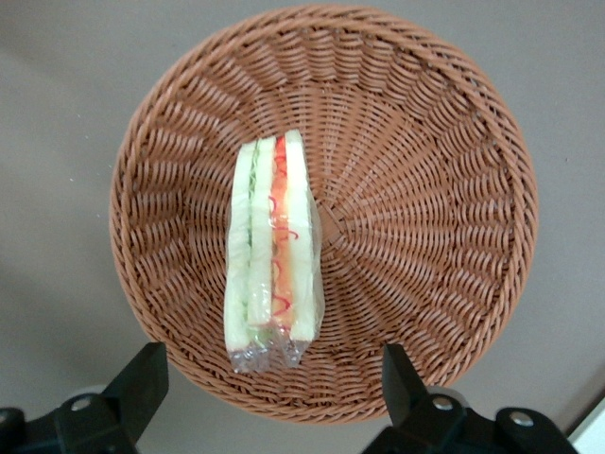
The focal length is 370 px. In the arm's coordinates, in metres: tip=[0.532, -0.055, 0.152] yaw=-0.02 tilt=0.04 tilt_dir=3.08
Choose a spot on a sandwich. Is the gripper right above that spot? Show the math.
Sandwich: at (272, 252)
Spot straight below the gripper: (283, 325)
Gap right in the image ≈ -0.008 m
Gap up in the image ≈ 0.033 m
Image right, in the arm's axes = (cos(yaw), sin(yaw)) = (cos(-0.02), sin(-0.02)) = (1.000, -0.020)
Image up, in the arm's axes = (-sin(yaw), cos(yaw)) = (0.020, 1.000)
Move = gap right · image right + gap up · image up = -0.008 · (1.000, -0.020) + 0.033 · (0.020, 1.000) = (-0.007, 0.033) m
Goal = tip + move = (0.532, -0.055) + (-0.007, 0.033) = (0.525, -0.022) m
Length of the move = √((-0.007)² + 0.033²) = 0.034 m
Lined up (within 0.02 m)? 0.034 ≥ 0.02, so no
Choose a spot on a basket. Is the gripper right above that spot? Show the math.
Basket: at (425, 207)
Spot straight below the gripper: (283, 325)
Gap right in the image ≈ 0.101 m
Gap up in the image ≈ 0.050 m
Image right, in the arm's axes = (cos(yaw), sin(yaw)) = (cos(-0.02), sin(-0.02)) = (1.000, -0.020)
Image up, in the arm's axes = (-sin(yaw), cos(yaw)) = (0.020, 1.000)
Move = gap right · image right + gap up · image up = 0.101 · (1.000, -0.020) + 0.050 · (0.020, 1.000) = (0.102, 0.048) m
Goal = tip + move = (0.532, -0.055) + (0.102, 0.048) = (0.634, -0.007) m
Length of the move = √(0.102² + 0.048²) = 0.113 m
Lined up (within 0.02 m)? 0.113 ≥ 0.02, so no
